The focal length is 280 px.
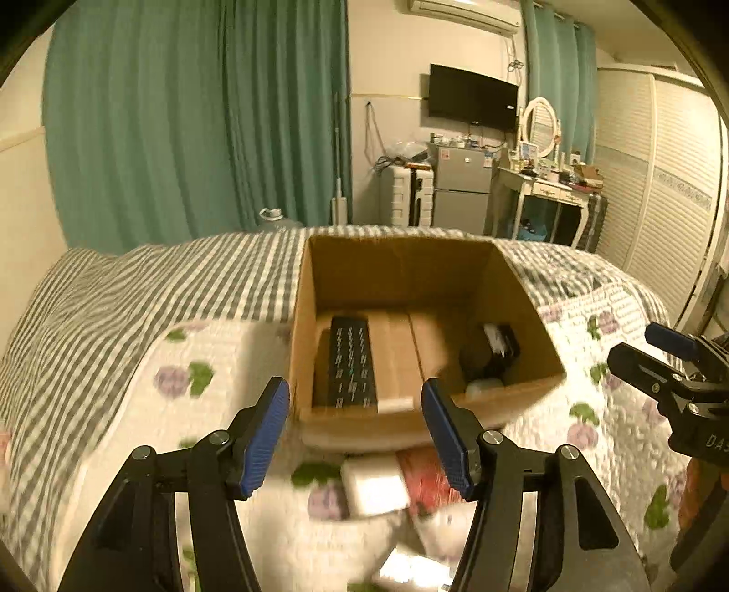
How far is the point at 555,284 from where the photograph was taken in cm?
37.5

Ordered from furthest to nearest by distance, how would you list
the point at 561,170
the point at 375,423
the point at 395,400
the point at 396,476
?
1. the point at 561,170
2. the point at 395,400
3. the point at 396,476
4. the point at 375,423

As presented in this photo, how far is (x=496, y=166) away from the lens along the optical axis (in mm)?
1750

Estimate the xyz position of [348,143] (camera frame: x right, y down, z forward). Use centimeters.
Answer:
(-3.0, -123.3, 178.8)

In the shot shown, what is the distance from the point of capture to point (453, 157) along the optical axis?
1.49 metres

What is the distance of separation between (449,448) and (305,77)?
7.424 ft

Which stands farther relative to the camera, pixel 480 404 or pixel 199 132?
pixel 199 132

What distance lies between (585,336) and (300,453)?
1.397 ft

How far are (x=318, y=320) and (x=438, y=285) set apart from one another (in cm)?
15.5

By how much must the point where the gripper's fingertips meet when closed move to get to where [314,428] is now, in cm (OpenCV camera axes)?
(-2.4, 3.8, 3.3)

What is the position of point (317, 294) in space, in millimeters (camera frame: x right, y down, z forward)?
(-42, -21, 333)

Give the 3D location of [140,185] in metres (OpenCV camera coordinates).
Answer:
(-0.929, -0.553, 0.872)

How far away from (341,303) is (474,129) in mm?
2096

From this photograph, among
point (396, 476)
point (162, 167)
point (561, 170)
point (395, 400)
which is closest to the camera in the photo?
point (396, 476)

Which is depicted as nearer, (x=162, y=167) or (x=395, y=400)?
(x=395, y=400)

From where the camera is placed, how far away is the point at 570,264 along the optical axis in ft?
1.46

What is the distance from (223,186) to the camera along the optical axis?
1.72m

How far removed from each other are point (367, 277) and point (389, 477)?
8.42 inches

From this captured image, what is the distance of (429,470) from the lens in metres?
0.22

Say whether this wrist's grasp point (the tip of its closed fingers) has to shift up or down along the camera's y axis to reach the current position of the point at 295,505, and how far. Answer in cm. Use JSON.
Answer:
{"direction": "down", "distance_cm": 13.0}

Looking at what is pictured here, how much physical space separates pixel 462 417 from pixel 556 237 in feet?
9.02

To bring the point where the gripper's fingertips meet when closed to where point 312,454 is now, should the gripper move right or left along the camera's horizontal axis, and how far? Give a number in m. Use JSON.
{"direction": "left", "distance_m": 0.037}

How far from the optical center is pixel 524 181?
1473mm

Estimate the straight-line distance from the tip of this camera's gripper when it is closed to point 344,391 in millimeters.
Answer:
110

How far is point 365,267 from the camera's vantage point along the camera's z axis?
311 mm

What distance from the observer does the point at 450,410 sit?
8.4cm

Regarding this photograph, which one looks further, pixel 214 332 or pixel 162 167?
pixel 162 167
